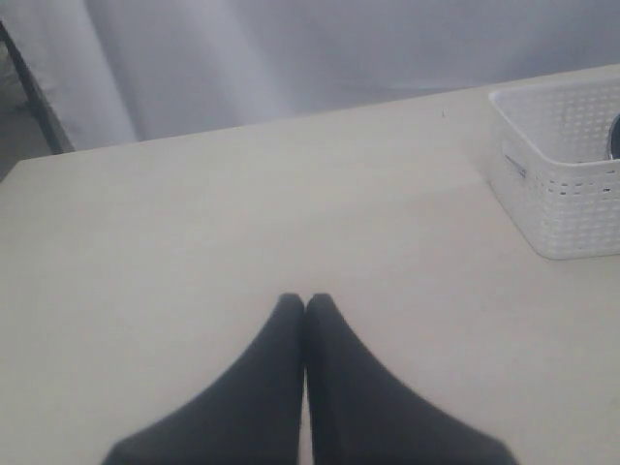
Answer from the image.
The spot at pixel (x=168, y=415) — depth?
The camera is separated from the spot at pixel (x=168, y=415) by 308mm.
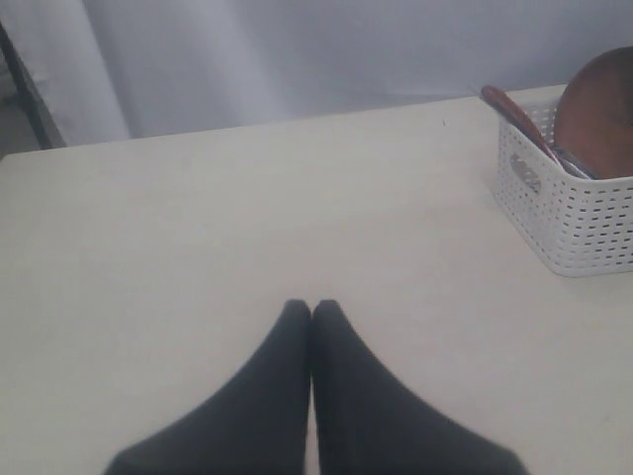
The spot at pixel (x=194, y=126) — depth?
The camera is separated from the spot at pixel (x=194, y=126) by 721mm.
